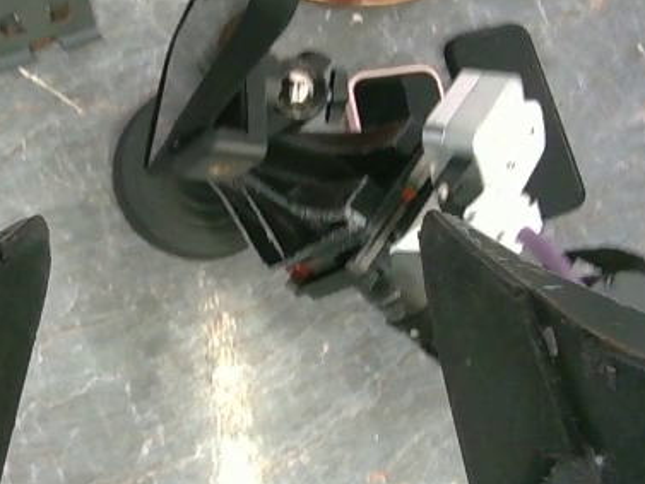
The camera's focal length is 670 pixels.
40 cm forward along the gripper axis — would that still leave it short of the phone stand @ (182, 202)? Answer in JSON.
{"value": false}
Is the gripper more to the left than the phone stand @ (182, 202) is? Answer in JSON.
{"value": false}
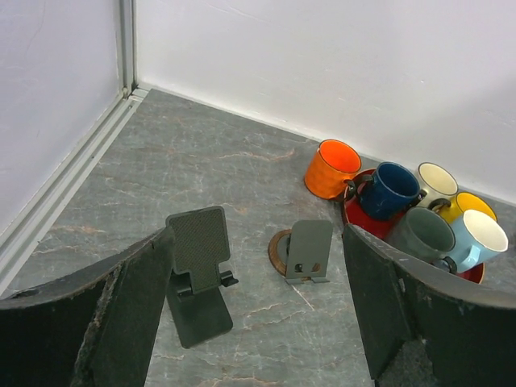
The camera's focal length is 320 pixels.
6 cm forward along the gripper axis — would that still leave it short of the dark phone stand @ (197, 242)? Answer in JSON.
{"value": true}
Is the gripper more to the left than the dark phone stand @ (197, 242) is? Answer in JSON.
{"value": false}
